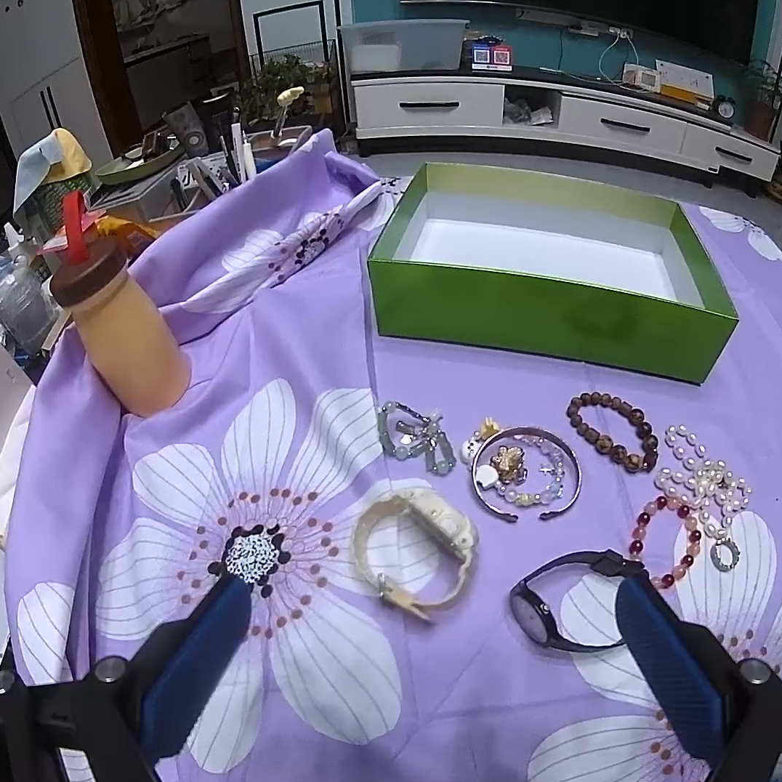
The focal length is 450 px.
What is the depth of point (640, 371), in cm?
32.6
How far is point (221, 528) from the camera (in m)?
0.26
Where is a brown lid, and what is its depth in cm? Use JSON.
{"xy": [77, 280], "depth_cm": 20.2}
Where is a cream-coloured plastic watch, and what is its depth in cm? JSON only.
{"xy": [440, 520], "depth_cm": 21.9}
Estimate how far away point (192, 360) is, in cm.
34.1
